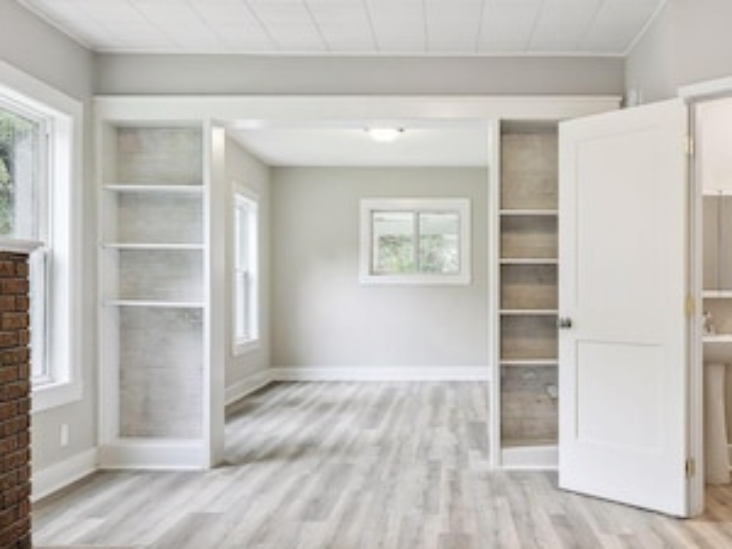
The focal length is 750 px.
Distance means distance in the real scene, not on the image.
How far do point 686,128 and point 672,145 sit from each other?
108mm

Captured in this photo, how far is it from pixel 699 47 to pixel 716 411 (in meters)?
2.11

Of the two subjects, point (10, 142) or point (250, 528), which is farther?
point (10, 142)

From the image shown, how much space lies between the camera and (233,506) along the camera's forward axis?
4106 mm

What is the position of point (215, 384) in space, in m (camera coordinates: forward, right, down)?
(5.08, -0.97, 0.73)

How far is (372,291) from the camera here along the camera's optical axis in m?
9.18

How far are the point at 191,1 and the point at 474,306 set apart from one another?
18.7 feet

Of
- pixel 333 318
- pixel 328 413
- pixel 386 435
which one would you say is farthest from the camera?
pixel 333 318

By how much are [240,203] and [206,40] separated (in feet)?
11.9

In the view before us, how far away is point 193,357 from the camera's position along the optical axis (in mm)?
5058

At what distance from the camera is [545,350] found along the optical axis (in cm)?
486

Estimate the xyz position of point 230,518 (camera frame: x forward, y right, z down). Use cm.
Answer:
(388, -67, 124)

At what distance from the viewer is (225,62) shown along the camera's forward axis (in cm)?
506

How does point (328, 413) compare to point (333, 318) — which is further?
point (333, 318)

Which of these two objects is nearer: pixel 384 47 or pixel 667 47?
pixel 667 47

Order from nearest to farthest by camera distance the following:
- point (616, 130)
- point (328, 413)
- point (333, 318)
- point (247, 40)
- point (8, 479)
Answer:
point (8, 479) < point (616, 130) < point (247, 40) < point (328, 413) < point (333, 318)

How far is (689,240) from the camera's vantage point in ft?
12.1

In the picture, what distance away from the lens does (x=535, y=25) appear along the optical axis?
431cm

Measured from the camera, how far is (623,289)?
3.96 meters

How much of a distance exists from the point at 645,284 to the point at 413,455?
217 centimetres

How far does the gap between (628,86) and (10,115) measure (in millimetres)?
3733

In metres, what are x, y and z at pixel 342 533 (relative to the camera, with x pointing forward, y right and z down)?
(3.59, -0.10, 1.23)

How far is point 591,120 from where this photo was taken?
418cm
